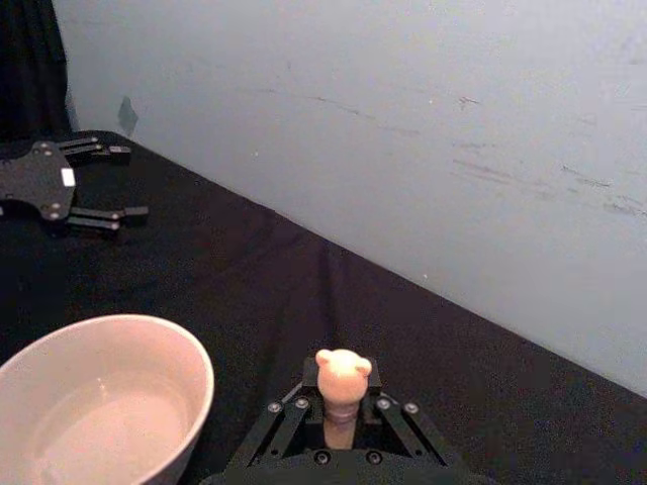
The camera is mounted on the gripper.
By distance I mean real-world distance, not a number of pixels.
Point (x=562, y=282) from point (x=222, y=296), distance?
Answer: 351 millimetres
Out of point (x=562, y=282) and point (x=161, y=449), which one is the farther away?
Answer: Point (x=562, y=282)
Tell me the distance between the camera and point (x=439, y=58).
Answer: 387 millimetres
